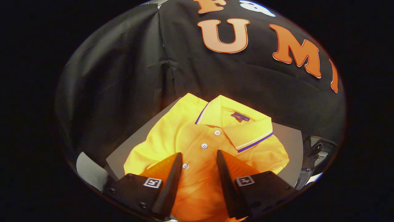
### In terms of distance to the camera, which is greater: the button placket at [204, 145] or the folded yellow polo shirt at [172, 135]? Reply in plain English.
The folded yellow polo shirt, by depth.

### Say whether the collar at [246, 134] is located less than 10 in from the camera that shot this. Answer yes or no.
Yes

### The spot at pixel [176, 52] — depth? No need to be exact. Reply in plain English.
It's about 24 in away.

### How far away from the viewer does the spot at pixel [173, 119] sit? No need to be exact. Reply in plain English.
10 in or so.

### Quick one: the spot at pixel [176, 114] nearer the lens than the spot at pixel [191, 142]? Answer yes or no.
No

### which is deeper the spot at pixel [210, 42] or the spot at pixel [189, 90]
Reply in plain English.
The farther one is the spot at pixel [189, 90].

